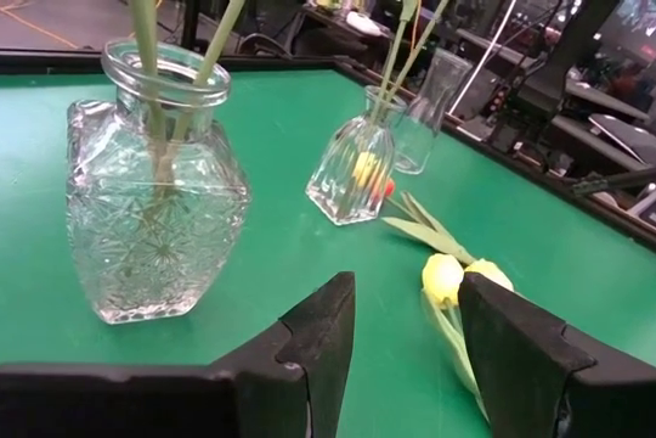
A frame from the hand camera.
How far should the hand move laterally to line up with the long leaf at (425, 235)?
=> right 49 mm
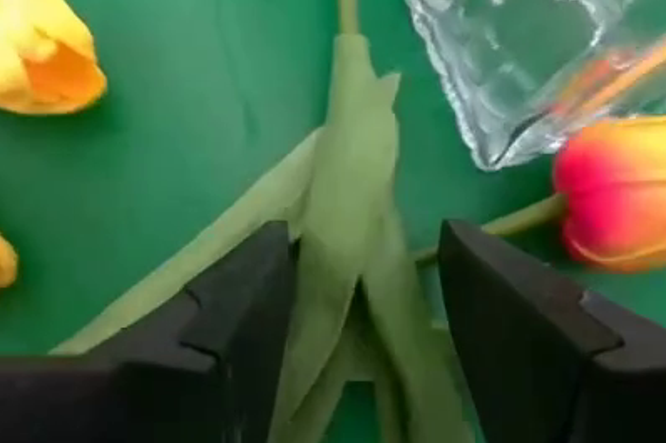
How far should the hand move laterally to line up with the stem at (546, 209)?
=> right 39 mm
